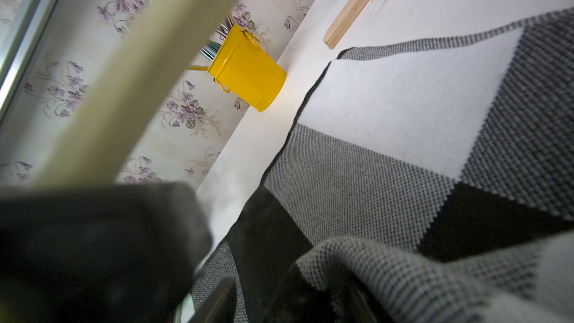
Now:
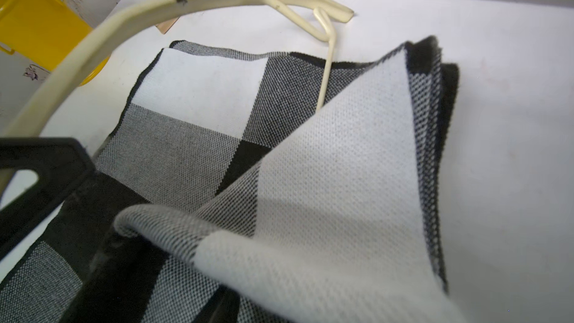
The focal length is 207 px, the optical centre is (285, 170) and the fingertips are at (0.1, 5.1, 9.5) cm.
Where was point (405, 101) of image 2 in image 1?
out of view
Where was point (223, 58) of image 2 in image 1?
[412, 54]
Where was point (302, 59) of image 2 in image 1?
out of view
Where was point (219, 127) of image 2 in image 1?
[408, 155]
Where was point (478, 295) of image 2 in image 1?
out of view
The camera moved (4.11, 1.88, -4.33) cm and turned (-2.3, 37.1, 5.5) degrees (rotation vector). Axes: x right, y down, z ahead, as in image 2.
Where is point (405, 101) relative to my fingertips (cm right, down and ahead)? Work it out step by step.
Same point in image 1: out of view, so can't triangulate
Depth ~ 9.6 cm
Right of the camera ~ 5.5 cm
Down from the camera ~ -3.0 cm
From the fingertips = (right, down, depth) - fingertips = (5.5, -3.0, 9.6) - (0.1, 5.1, 9.5) = (5.4, -8.1, 0.1) cm
If I closed now, would that point be between the fingertips? no
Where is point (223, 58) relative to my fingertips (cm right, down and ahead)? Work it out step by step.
Same point in image 1: (412, 54)
Lens distortion: small
Corrected for the turn = (412, 54) rotated by (2.3, -37.1, -5.5) degrees = (256, 55)
Shift in x = 256 - 223 = 33 px
Pixels from centre = 256 - 285 = -29 px
Depth = (focal length * move right - pixels from centre * move ahead) / shift = (207 * 4.11 - (-29) * (-4.33)) / 33 = (850.77 - 125.57) / 33 = 725.2 / 33 = 22.0 cm
Right of the camera ~ -6.6 cm
Down from the camera ~ -11.2 cm
From the fingertips = (right, down, depth) - fingertips = (-6.6, -11.2, 22.0) - (0.1, 5.1, 9.5) = (-6.7, -16.3, 12.5) cm
If I closed now, would that point be between the fingertips? no
